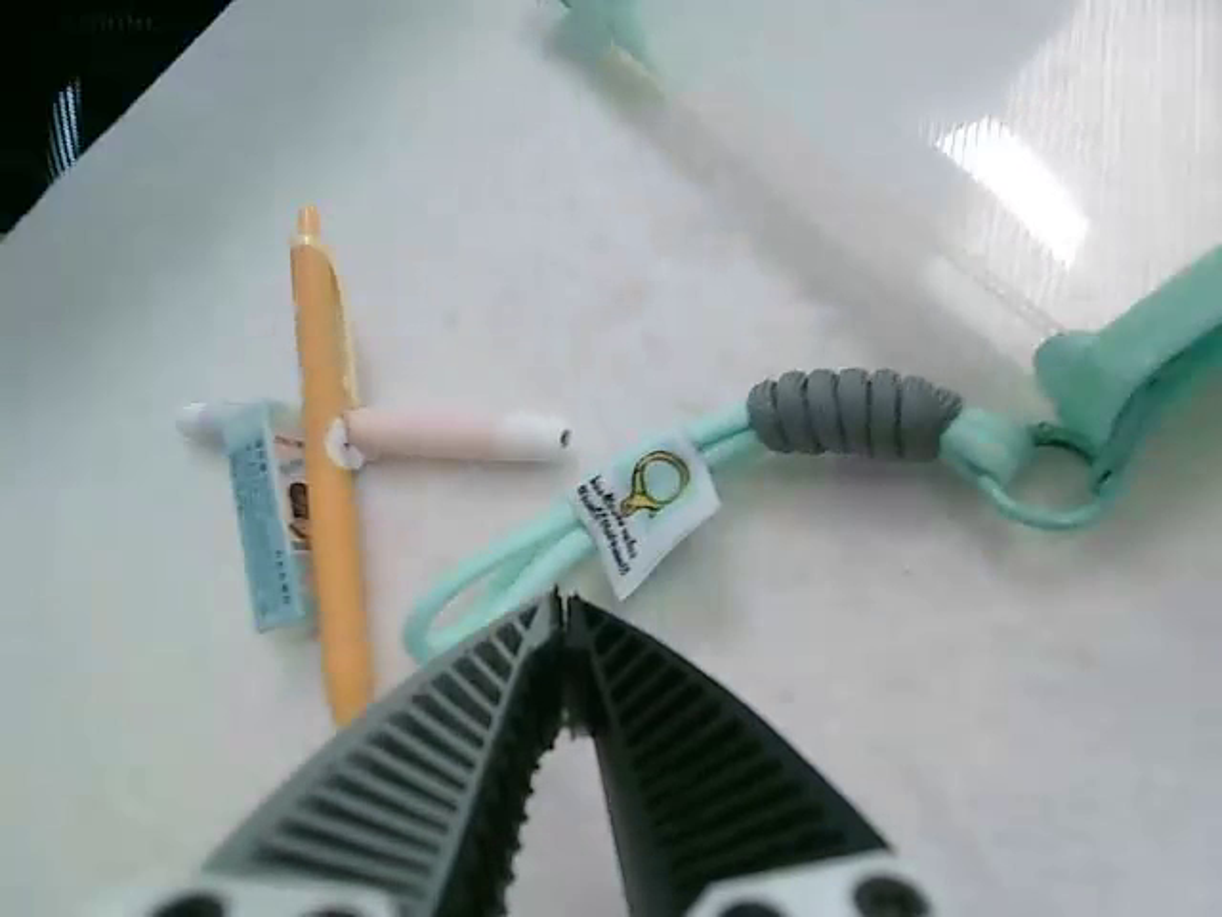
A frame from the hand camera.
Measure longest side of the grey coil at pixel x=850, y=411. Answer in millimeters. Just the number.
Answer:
34
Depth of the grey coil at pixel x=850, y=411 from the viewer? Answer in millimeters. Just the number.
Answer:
142
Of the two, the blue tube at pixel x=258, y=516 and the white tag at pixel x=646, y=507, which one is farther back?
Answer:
blue tube
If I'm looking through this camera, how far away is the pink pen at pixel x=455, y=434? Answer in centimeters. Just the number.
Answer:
19.4
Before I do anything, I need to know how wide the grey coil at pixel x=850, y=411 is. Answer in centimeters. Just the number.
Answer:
1.5
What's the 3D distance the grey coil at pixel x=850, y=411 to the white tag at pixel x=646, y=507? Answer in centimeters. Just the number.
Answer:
3.8
